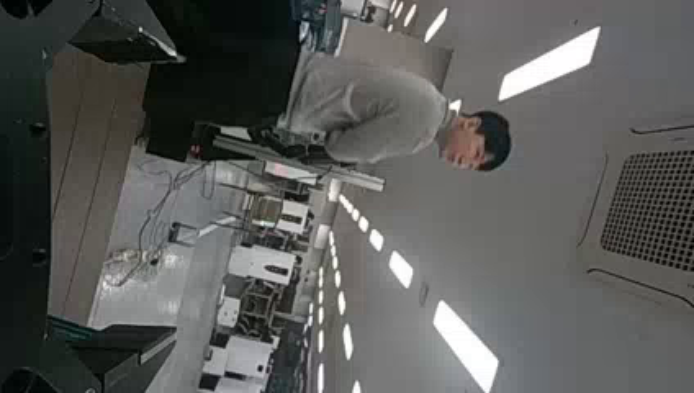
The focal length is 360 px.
Looking at pixel x=526, y=169 and pixel x=406, y=138, the camera sits closer to pixel x=406, y=138.
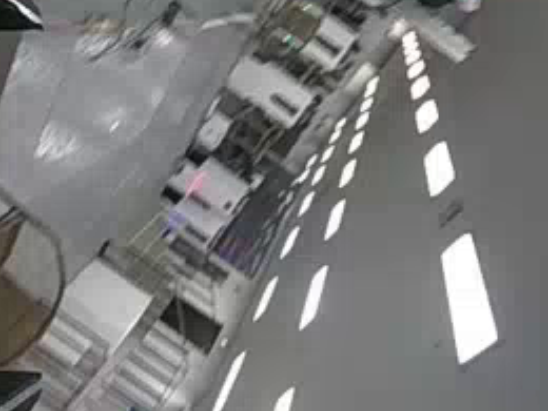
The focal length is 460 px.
Looking at pixel x=403, y=13 and pixel x=277, y=87, the camera sits closer to pixel x=403, y=13.
